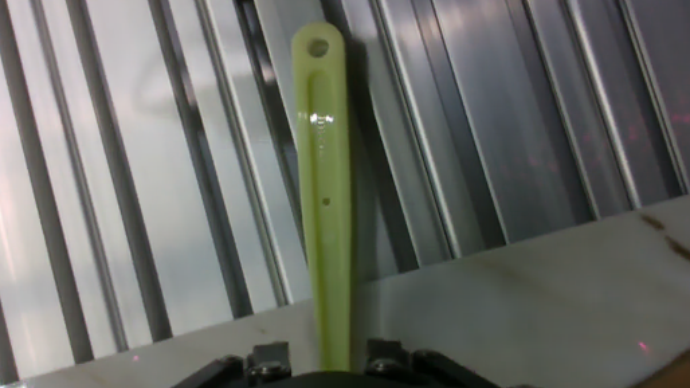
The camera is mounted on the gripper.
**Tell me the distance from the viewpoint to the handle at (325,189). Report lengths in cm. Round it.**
27

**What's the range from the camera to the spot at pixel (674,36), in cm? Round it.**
27

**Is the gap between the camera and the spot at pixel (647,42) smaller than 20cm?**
no

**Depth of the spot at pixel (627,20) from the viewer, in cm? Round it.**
27

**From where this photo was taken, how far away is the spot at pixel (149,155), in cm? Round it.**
29

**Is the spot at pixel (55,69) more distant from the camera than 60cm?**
no

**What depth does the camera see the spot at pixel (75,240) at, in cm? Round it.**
29

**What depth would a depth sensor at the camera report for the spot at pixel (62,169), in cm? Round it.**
29

